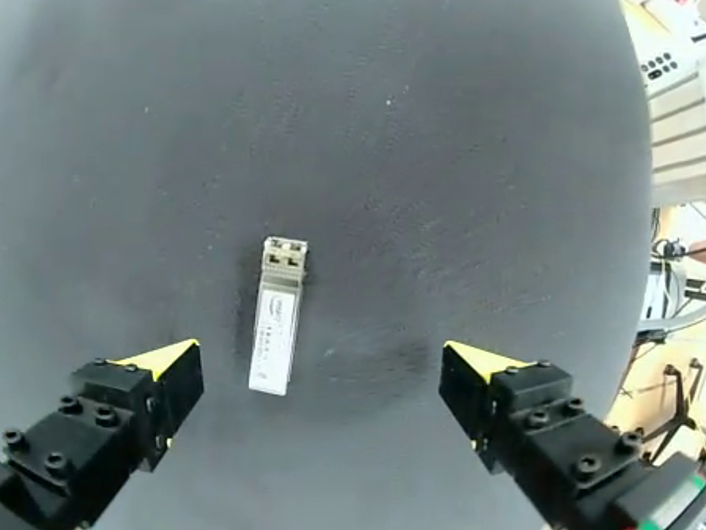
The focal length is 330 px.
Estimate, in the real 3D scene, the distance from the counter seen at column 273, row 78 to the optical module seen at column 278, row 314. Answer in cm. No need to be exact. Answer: 9
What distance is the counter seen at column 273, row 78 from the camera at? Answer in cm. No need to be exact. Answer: 12
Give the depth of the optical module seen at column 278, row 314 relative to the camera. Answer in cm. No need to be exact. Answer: 11
